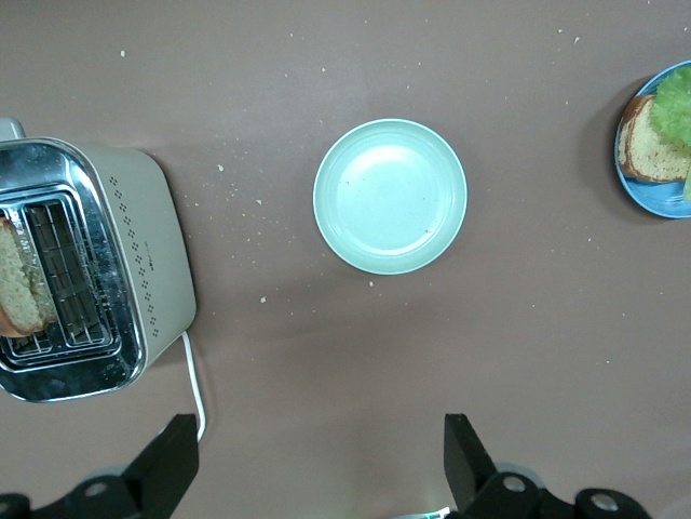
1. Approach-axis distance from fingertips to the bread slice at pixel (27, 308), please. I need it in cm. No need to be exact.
I'd say 21 cm.
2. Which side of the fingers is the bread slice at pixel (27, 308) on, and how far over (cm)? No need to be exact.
About 28 cm left.
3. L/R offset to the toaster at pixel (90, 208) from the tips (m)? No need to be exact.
Should be 0.23 m left.
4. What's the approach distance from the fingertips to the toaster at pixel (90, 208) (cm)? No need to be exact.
Still 22 cm.
